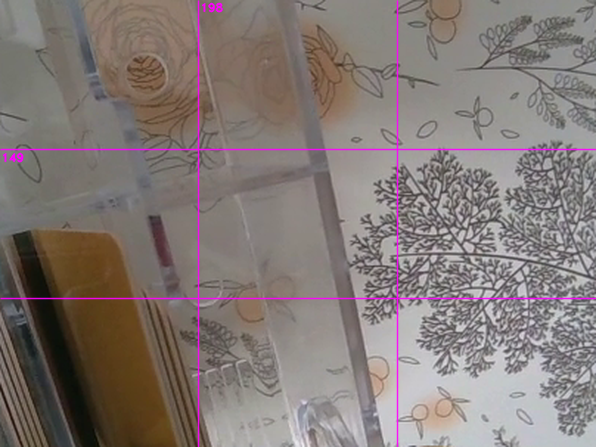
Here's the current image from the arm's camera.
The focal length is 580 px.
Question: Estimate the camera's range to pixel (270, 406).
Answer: Roughly 7.0 in

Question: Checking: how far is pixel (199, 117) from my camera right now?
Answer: Roughly 6.4 in

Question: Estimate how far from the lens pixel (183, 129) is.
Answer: Roughly 6.4 in

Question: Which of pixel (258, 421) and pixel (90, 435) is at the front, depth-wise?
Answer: Pixel (90, 435)

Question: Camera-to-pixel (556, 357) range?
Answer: Roughly 8.2 in

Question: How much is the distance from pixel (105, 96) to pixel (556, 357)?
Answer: Roughly 6.9 in

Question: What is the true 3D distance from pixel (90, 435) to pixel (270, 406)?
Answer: Roughly 3.9 in

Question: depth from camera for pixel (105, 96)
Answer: Roughly 6.1 in

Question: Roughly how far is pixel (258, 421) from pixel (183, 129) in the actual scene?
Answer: Roughly 3.6 in

